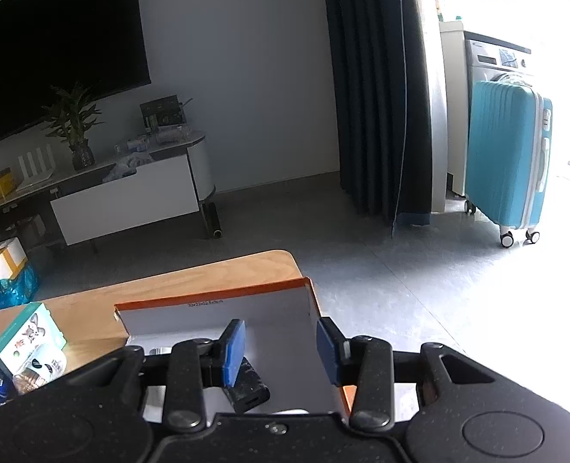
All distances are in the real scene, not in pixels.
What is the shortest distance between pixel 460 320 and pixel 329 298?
38.6 centimetres

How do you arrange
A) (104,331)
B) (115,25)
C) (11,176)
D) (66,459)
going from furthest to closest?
(11,176) > (115,25) > (104,331) > (66,459)

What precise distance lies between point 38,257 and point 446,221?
1884 mm

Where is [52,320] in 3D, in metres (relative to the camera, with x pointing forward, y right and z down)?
(0.311, -0.287, 0.106)

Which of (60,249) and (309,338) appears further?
(60,249)

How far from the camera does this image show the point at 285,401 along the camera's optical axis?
0.244m

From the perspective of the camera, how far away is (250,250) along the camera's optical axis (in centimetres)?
122.2

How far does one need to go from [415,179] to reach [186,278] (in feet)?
3.108

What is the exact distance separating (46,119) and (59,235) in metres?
0.564

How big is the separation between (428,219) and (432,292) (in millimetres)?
390

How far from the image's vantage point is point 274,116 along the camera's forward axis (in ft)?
4.888

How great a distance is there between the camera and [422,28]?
906mm

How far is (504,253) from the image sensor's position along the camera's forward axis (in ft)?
3.250

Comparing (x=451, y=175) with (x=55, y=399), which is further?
(x=451, y=175)

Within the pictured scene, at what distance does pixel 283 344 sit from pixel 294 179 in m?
1.407

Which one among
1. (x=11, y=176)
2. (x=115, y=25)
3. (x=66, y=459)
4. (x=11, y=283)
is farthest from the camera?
(x=11, y=176)

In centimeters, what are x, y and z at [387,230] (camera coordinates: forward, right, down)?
(122.8, 40.3, -0.5)

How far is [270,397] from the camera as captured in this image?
9.79 inches

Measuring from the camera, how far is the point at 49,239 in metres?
1.263

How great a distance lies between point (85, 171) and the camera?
3.651 ft

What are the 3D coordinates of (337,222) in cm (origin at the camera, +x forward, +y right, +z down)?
(134.0, 21.9, -3.8)

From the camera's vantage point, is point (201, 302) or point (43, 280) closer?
point (201, 302)

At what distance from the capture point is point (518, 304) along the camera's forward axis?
76.6 centimetres
